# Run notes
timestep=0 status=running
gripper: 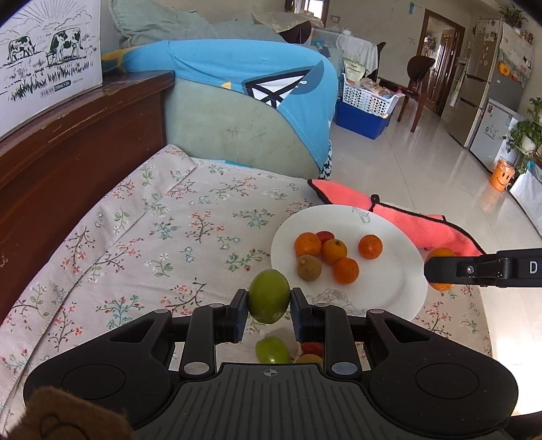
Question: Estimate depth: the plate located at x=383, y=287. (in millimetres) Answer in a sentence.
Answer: Judging by eye, the plate located at x=383, y=287 is 278 millimetres from the camera.

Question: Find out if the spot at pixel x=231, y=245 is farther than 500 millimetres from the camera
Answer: Nope

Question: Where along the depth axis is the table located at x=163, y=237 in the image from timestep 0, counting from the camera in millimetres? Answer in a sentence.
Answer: From the lens, the table located at x=163, y=237 in the image from timestep 0 is about 306 millimetres away.

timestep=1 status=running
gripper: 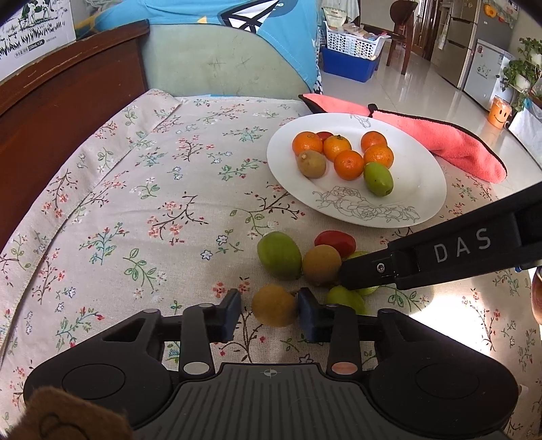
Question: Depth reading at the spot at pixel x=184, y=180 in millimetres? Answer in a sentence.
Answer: The picture puts the spot at pixel x=184, y=180 at a depth of 246 millimetres.

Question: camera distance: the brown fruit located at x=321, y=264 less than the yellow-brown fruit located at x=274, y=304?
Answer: Nope

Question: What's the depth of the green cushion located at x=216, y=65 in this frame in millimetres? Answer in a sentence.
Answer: The distance from the camera to the green cushion located at x=216, y=65 comes out to 364 millimetres.

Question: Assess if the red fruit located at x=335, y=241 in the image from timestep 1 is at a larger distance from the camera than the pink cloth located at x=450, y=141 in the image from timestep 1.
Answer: Nope

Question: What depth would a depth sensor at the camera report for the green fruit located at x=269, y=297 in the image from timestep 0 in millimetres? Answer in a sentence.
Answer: The estimated depth of the green fruit located at x=269, y=297 in the image from timestep 0 from the camera is 140 millimetres.

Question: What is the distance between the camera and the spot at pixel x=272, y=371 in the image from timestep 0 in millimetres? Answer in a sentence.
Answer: Measured from the camera, the spot at pixel x=272, y=371 in the image from timestep 0 is 61 millimetres away.

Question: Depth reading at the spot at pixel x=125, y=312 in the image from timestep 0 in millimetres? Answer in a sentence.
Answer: The camera sees the spot at pixel x=125, y=312 in the image from timestep 0 at a depth of 221 millimetres.

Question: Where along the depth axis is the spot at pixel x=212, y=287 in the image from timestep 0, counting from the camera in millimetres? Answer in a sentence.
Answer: The spot at pixel x=212, y=287 in the image from timestep 0 sits 261 millimetres from the camera.

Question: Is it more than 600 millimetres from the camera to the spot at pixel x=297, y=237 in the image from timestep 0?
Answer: Nope

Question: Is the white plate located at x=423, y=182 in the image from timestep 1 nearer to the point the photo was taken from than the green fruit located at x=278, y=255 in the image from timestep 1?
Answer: Nope

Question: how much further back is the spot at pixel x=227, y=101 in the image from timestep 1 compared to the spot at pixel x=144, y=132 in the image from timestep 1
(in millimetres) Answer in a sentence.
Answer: Seen from the camera, the spot at pixel x=227, y=101 in the image from timestep 1 lies further off than the spot at pixel x=144, y=132 in the image from timestep 1 by about 62 millimetres.

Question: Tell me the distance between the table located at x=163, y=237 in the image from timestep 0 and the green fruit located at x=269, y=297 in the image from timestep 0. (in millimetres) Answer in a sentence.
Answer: In the real scene, the table located at x=163, y=237 in the image from timestep 0 and the green fruit located at x=269, y=297 in the image from timestep 0 are separated by 219 millimetres, point to point.

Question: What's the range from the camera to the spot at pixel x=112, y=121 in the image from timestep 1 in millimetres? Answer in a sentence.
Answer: The estimated depth of the spot at pixel x=112, y=121 in the image from timestep 1 from the camera is 282 millimetres.

